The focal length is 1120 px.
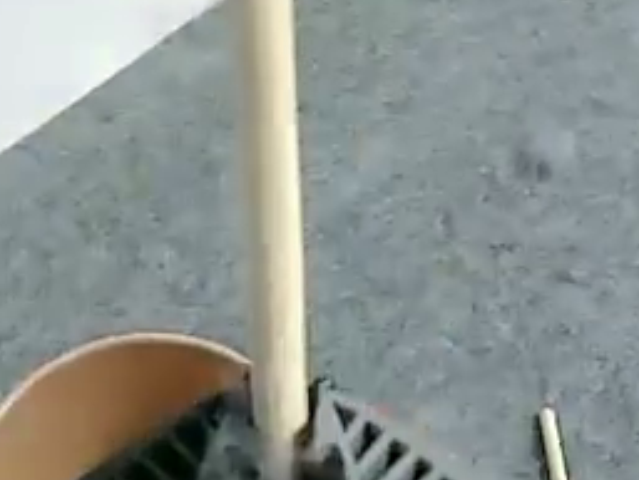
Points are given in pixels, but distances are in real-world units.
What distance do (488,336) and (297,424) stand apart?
1.137 ft

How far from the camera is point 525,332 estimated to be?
18.37 inches

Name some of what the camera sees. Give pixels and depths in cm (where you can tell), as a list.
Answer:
- round brown paper cup (55, 433): 27.1 cm
- long pale wooden chopstick (257, 18)

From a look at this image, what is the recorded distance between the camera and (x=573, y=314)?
47.1cm

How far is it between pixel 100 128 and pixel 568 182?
0.234 m

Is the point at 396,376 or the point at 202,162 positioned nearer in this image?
the point at 396,376

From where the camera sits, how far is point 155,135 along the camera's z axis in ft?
1.849

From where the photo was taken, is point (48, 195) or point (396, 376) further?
point (48, 195)

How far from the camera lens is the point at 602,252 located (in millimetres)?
491

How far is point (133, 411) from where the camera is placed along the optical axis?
28.1 cm

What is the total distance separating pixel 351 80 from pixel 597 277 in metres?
0.172

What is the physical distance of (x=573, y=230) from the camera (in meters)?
0.501

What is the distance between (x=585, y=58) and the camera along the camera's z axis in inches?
22.71

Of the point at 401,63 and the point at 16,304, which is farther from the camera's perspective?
the point at 401,63

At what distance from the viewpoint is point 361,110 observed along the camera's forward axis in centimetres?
56.3

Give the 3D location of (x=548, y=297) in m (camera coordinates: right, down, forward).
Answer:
(0.097, 0.024, 0.477)

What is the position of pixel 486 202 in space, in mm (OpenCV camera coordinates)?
(77, -17, 516)

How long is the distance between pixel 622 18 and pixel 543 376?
235 mm
